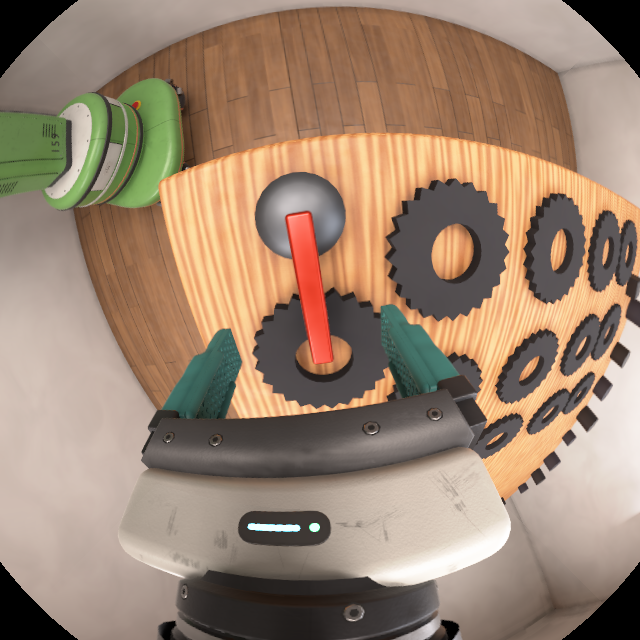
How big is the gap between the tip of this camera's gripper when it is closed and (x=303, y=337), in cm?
14.2

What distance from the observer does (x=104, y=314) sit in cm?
106.2

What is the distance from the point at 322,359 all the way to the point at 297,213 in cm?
15.1

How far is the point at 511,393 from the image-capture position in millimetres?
380

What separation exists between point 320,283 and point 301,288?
0.018 meters

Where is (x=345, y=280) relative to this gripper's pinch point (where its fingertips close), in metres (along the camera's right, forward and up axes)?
(0.038, 0.129, 0.057)

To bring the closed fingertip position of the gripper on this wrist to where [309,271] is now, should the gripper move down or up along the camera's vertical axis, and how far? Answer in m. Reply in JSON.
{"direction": "up", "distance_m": 0.054}

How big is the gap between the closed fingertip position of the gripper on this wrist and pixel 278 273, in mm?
144

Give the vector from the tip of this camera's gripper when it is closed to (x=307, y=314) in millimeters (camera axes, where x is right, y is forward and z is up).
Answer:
(-4, 81, 15)

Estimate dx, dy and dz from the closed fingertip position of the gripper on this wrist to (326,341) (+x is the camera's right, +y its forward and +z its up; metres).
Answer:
(0.015, 0.096, -0.012)

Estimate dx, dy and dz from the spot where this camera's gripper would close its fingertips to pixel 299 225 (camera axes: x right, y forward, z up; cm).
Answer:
(-0.9, 4.3, 9.1)

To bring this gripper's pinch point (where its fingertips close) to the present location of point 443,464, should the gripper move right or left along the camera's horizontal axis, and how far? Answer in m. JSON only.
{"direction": "right", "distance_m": 0.036}

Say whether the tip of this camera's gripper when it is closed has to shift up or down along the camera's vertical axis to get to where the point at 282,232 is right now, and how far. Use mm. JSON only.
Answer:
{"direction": "up", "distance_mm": 93}

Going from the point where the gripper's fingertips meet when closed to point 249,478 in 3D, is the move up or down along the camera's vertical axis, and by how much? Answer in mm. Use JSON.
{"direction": "down", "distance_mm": 29}

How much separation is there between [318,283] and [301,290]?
0.017 m

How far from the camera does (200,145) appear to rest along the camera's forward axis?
74.2cm

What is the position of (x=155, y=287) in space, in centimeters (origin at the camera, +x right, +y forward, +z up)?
(-82.9, 101.7, 16.4)

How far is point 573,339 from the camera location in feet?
1.117

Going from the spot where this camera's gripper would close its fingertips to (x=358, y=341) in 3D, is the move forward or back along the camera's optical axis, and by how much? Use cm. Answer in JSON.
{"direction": "forward", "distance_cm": 14.7}

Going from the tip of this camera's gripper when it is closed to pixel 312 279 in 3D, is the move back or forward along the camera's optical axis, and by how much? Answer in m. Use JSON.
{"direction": "forward", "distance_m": 0.065}
